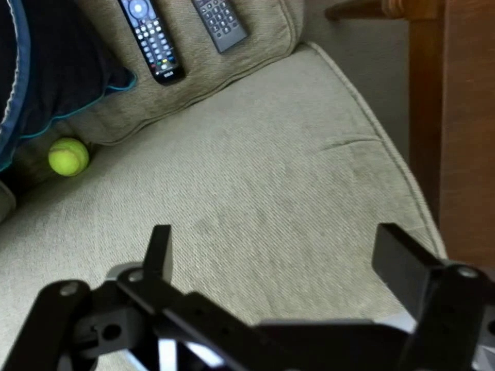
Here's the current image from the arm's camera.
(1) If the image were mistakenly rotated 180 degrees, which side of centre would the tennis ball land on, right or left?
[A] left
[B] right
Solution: B
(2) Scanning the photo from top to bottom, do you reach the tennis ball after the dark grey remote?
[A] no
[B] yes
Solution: B
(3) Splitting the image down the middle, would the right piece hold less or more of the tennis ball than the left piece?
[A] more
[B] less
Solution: B
